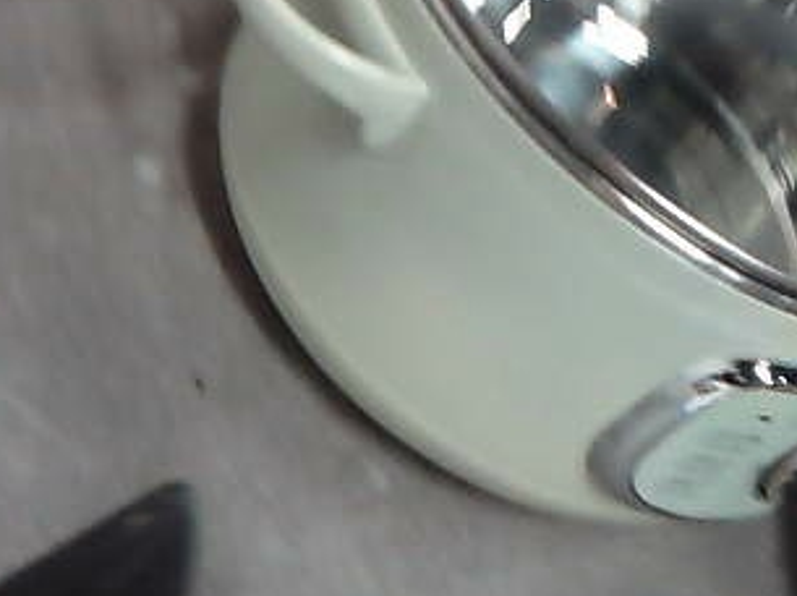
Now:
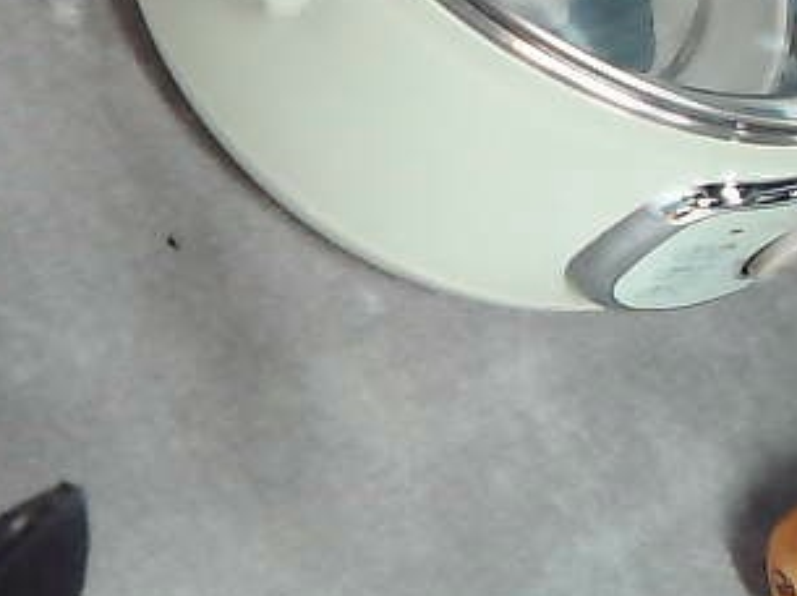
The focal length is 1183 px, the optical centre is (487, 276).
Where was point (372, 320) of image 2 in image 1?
[375, 496]
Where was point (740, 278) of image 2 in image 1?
[755, 497]
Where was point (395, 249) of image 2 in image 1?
[420, 408]
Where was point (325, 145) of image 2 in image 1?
[378, 284]
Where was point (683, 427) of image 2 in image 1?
out of view
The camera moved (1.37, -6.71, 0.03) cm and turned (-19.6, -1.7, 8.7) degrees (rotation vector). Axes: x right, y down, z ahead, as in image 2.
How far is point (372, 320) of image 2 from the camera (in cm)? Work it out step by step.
Same point in image 1: (375, 496)
Lens distortion: small
Corrected for the turn = (375, 496) rotated by (19.6, 1.7, -8.7) degrees = (415, 100)
Parallax in y = 100 - 320 = -220 px
Pixels from centre = 100 - 276 = -176 px
Depth = (focal length · move down - pixels from centre · move ahead) / parallax = (1183 · (-6.71) - (-176) · 0.03) / (-220) = (-7937.93 - (-5.28)) / (-220) = -7932.65 / (-220) = 36.1 cm
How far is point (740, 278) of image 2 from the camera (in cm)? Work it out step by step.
Same point in image 1: (755, 497)
Lens distortion: small
Corrected for the turn = (755, 497) rotated by (19.6, 1.7, -8.7) degrees = (792, 43)
Parallax in y = 43 - 278 = -235 px
Pixels from centre = 43 - 276 = -233 px
Depth = (focal length · move down - pixels from centre · move ahead) / parallax = (1183 · (-6.71) - (-233) · 0.03) / (-235) = (-7937.93 - (-6.99)) / (-235) = -7930.94 / (-235) = 33.7 cm
